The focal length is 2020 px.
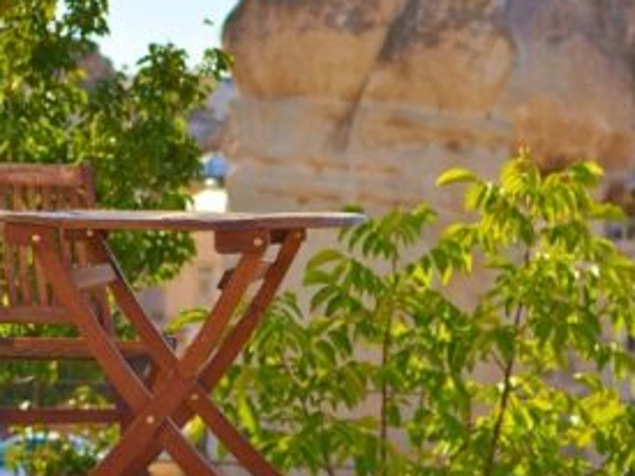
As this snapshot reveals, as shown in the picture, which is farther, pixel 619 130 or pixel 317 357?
pixel 619 130

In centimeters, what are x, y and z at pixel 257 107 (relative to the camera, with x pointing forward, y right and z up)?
(1910, -57, 123)

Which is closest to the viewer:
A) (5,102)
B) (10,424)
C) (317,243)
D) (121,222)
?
(121,222)

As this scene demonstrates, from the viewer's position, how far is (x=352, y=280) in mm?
6184

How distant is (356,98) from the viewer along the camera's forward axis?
746 inches

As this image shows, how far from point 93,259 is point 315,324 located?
165 centimetres

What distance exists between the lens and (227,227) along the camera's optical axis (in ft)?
14.6

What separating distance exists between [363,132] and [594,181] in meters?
12.3

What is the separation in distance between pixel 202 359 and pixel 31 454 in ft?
15.6

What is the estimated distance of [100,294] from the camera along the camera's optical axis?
5487mm

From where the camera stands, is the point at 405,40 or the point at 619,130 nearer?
the point at 405,40

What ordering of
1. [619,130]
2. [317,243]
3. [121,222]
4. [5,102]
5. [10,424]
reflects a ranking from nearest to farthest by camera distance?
1. [121,222]
2. [10,424]
3. [5,102]
4. [317,243]
5. [619,130]

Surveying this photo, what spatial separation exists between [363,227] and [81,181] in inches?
37.4

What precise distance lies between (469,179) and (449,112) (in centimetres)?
1217

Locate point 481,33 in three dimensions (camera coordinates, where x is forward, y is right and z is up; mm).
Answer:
(18874, 1532, 1909)

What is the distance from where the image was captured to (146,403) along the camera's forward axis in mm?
4484

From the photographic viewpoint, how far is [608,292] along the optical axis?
612cm

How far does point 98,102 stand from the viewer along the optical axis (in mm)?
8195

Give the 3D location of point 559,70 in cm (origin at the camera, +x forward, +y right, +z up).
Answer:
(3999, 480, 331)

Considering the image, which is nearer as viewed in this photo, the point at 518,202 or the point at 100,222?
the point at 100,222

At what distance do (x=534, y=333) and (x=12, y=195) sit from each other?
67.2 inches

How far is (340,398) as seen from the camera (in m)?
6.31

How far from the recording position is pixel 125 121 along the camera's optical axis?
834 cm
